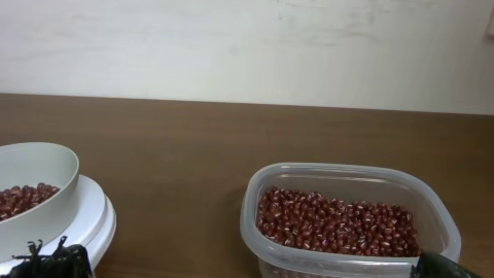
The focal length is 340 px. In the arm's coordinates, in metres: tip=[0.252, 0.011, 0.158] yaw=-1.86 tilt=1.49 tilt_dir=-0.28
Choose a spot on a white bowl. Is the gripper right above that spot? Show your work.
White bowl: pixel (26, 164)
Going straight down, the gripper lands: below the image
Error right in the image: about -0.226 m
Error up in the image: about 0.204 m
Image right, in the arm's axes = (cos(yaw), sin(yaw)) = (cos(-1.86), sin(-1.86)) = (-0.285, -0.958)
Image up, in the arm's axes = (-sin(yaw), cos(yaw)) = (0.958, -0.285)
Move = error right * image right + error up * image up = -0.226 * (-0.285, -0.958) + 0.204 * (0.958, -0.285) = (0.260, 0.158) m
Goal = tip + move = (0.252, 0.011) + (0.260, 0.158) = (0.512, 0.169) m
Distance to move = sqrt(0.260^2 + 0.158^2) = 0.304 m
Lined up (within 0.02 m)? 0.304 >= 0.02, so no
